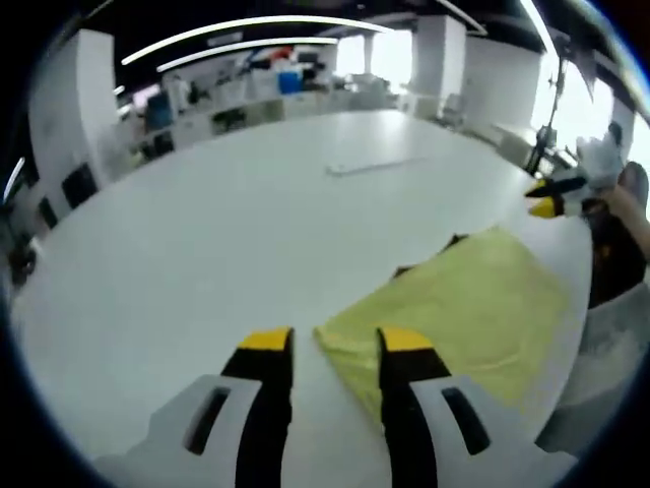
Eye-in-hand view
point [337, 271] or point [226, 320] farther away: point [337, 271]
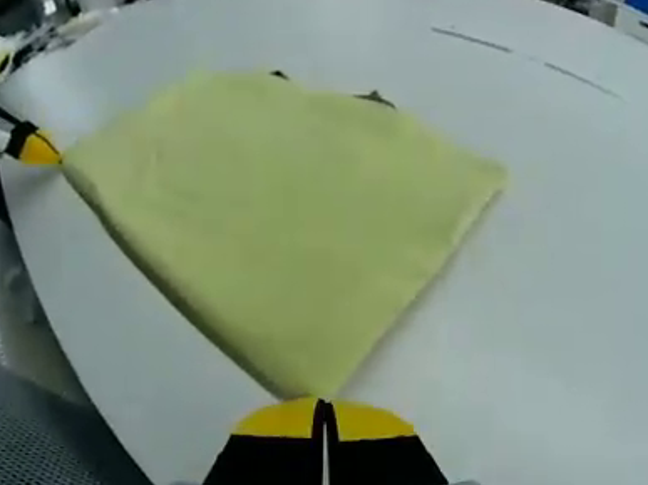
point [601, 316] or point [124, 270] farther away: point [124, 270]
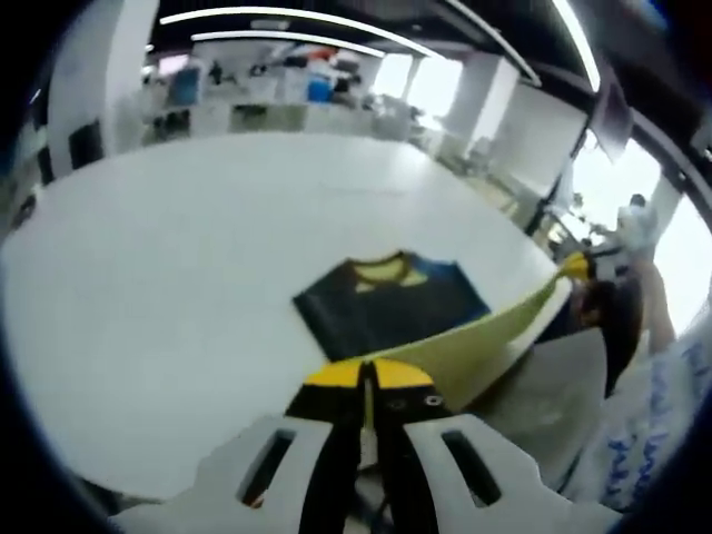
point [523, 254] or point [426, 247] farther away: point [523, 254]
